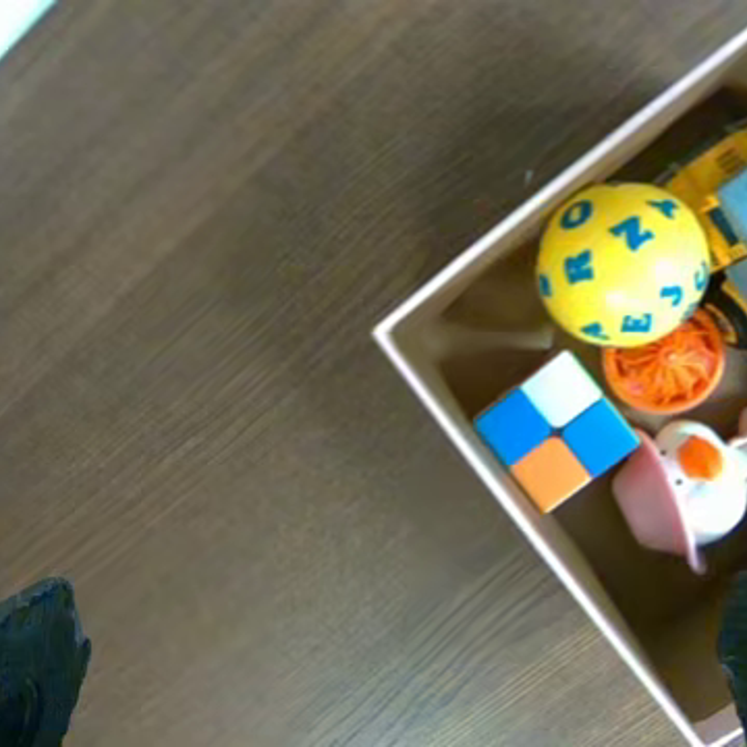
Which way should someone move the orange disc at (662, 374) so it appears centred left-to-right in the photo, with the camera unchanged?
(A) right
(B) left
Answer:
(B) left
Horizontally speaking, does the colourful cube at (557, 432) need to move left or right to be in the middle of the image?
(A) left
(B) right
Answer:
(A) left
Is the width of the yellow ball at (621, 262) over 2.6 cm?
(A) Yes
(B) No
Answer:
(A) Yes
